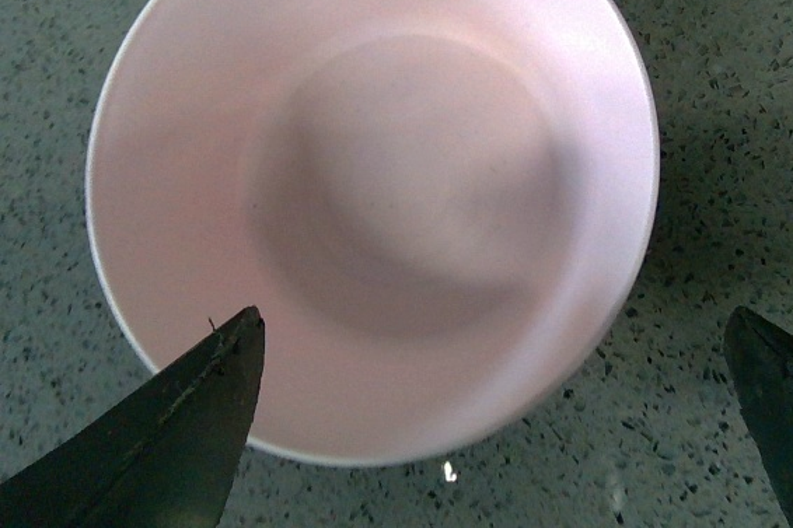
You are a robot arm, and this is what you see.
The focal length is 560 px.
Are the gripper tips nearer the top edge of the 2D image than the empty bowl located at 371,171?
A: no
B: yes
A

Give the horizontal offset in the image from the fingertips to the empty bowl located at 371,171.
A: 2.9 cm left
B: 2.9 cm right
A

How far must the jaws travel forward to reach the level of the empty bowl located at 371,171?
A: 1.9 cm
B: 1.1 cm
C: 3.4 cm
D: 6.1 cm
D

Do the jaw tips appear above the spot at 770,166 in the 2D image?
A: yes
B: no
B

